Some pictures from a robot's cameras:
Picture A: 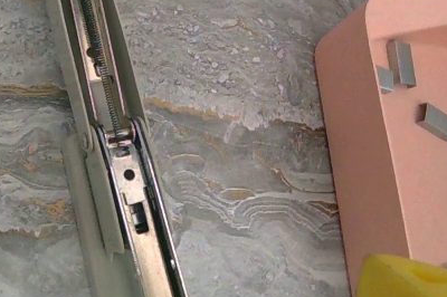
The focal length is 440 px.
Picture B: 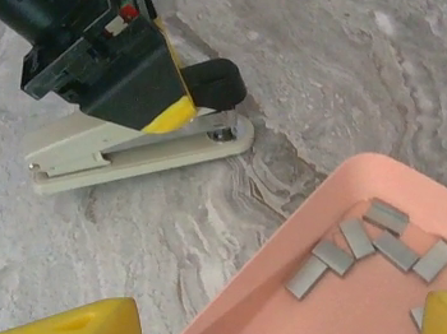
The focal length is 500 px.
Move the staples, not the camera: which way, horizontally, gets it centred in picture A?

left

